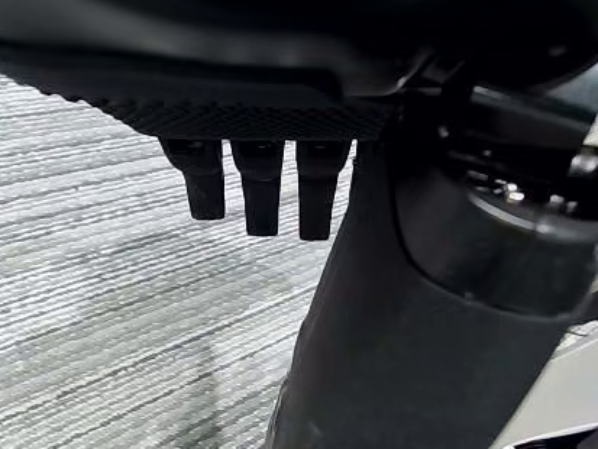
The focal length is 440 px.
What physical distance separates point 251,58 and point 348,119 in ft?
0.08

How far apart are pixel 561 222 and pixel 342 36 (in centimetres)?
3.6

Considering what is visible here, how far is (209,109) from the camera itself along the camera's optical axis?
0.244 feet

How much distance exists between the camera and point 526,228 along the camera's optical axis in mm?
54

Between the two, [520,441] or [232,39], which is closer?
[232,39]

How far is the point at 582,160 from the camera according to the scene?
0.06 metres

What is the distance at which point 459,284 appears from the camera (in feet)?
0.20

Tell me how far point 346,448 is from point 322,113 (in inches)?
2.49

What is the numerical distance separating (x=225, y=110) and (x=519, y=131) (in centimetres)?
4.6

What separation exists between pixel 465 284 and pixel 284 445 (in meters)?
0.06

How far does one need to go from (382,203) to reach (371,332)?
21mm

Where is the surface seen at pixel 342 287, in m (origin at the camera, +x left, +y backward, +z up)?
(-0.007, -0.075, -0.011)

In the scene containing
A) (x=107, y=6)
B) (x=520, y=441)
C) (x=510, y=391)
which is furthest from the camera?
(x=520, y=441)

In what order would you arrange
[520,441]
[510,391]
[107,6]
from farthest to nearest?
[520,441], [510,391], [107,6]

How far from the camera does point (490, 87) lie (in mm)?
58

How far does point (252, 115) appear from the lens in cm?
7.7

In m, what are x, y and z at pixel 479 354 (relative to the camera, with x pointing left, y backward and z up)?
(-0.027, -0.065, -0.019)

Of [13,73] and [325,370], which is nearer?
[13,73]

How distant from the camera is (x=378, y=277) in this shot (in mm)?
67

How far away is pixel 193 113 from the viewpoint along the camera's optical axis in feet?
0.25

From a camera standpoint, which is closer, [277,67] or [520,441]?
[277,67]

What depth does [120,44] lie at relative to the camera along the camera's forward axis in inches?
2.09

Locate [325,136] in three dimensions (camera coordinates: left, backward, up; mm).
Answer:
(-5, -83, 17)
